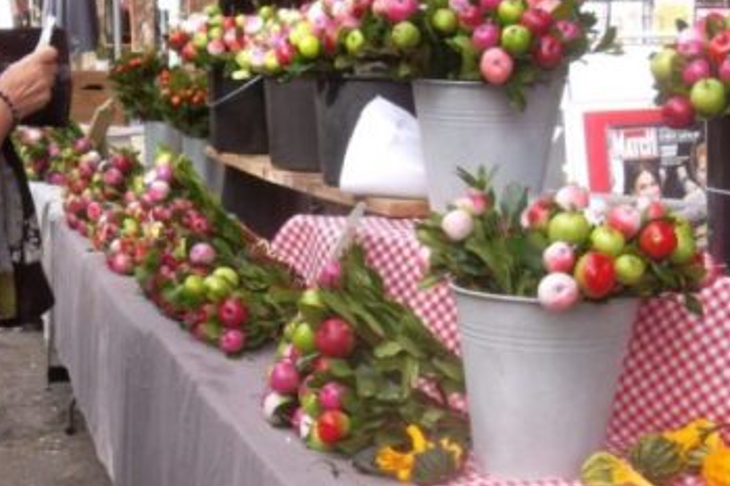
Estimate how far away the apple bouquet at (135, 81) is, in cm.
449.6
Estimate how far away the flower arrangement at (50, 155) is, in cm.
535.5
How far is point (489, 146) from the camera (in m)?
2.236
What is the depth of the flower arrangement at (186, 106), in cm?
407.4
